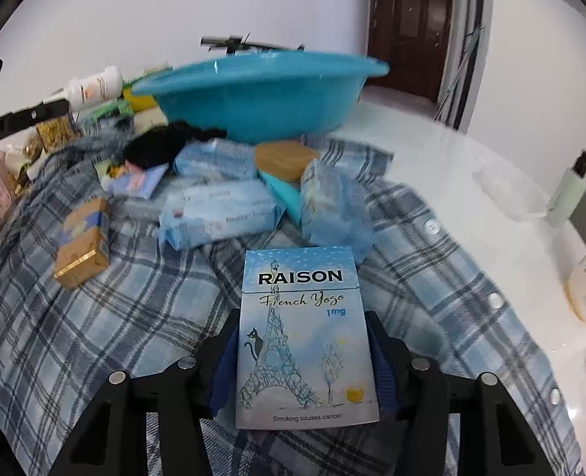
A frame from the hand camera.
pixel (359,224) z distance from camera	14.7 cm
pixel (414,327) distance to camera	11.7 cm
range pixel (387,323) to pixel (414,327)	1.6 cm
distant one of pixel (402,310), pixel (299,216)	Pixel (299,216)
